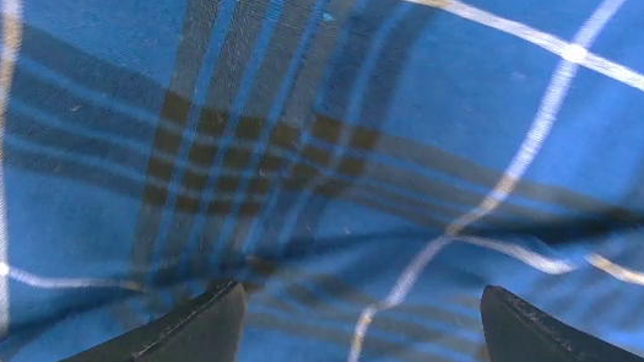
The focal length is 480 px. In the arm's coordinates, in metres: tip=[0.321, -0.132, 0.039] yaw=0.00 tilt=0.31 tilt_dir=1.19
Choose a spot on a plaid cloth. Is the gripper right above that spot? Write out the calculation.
Plaid cloth: pixel (310, 185)
Going straight down, the gripper lands at: (356, 266)
Error right in the image ≈ -0.013 m
Error up in the image ≈ 0.028 m
Image right, in the arm's axes = (cos(yaw), sin(yaw)) = (cos(0.00), sin(0.00)) = (1.000, 0.000)
Image up, in the arm's axes = (-sin(yaw), cos(yaw)) = (0.000, 1.000)
Move = error right × image right + error up × image up = -0.013 × (1.000, 0.000) + 0.028 × (0.000, 1.000) = (-0.013, 0.028) m
Target = tip + move = (0.321, -0.132) + (-0.013, 0.028) = (0.308, -0.104) m
Length of the move = √((-0.013)² + 0.028²) = 0.031 m
Lined up (within 0.02 m)? 0.031 ≥ 0.02, so no
